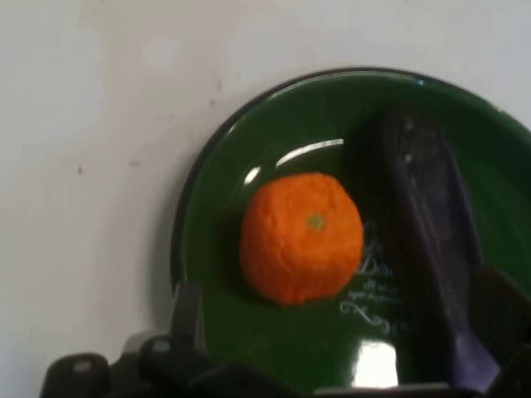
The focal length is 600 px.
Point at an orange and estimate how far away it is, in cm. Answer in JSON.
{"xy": [302, 228], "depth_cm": 28.2}
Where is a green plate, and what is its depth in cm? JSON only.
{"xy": [346, 339], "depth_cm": 31.2}
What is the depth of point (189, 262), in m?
0.303
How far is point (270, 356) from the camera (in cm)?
30.4
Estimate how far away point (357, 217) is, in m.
0.290
